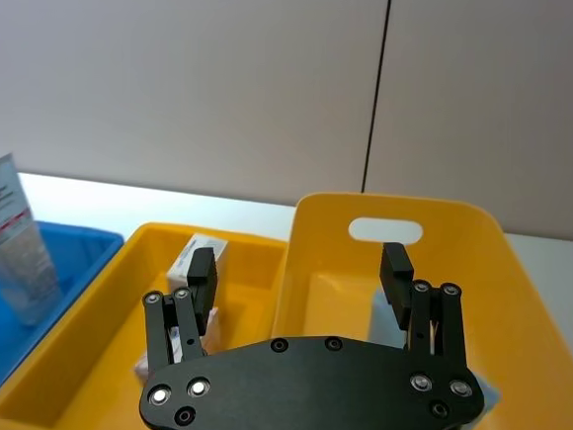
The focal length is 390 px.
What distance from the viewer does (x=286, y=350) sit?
0.117m

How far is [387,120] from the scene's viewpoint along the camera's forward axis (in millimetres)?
453

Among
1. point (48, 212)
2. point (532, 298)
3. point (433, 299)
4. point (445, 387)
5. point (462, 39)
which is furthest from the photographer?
point (48, 212)

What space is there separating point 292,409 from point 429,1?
0.397m

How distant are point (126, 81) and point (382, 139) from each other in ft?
1.107

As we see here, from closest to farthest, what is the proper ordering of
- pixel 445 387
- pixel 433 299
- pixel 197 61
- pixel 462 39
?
pixel 445 387, pixel 433 299, pixel 462 39, pixel 197 61

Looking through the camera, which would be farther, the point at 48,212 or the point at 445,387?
the point at 48,212

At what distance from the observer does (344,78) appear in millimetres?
435

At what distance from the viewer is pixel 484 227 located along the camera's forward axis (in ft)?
1.270

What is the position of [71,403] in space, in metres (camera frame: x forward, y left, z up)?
(0.327, 0.183, -0.161)

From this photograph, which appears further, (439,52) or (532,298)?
(439,52)

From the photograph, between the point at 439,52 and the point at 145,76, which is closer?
the point at 439,52

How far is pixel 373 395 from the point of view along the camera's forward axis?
100 millimetres

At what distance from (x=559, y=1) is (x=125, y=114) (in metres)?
0.509

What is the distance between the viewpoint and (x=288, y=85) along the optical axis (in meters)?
0.456

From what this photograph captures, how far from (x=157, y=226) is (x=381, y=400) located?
0.361m

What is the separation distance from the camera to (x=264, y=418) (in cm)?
9.7

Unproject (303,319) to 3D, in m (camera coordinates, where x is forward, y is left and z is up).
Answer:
(0.413, -0.018, -0.111)

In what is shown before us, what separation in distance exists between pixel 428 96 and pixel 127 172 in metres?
0.450

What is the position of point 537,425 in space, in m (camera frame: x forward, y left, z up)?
(0.271, -0.176, -0.147)

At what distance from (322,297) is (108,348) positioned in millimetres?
226

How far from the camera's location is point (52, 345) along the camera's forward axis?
11.72 inches

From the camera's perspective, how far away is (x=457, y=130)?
0.442m
